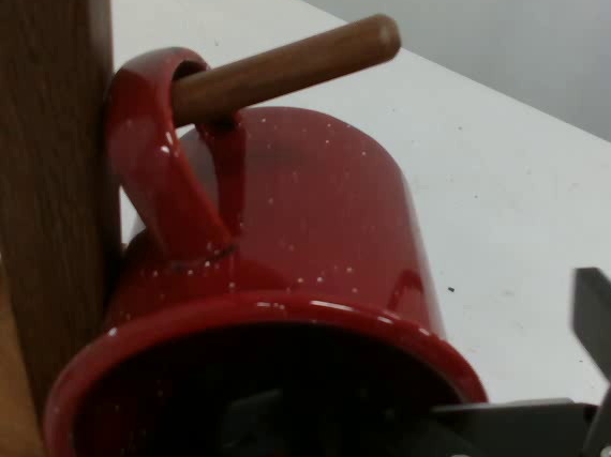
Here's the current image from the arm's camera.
<question>Tell me the actual length of the wooden peg. [centimetres] Tell me briefly.</question>
<answer>Around 4.8 centimeters, longest side.</answer>
<question>What depth would a depth sensor at the camera report for the mug? [centimetres] Tell me briefly.</question>
<answer>I'd estimate 14.3 centimeters.</answer>
<question>Estimate the camera's range to the post. [centimetres] Tell me briefly.</question>
<answer>It's 13.0 centimeters away.</answer>
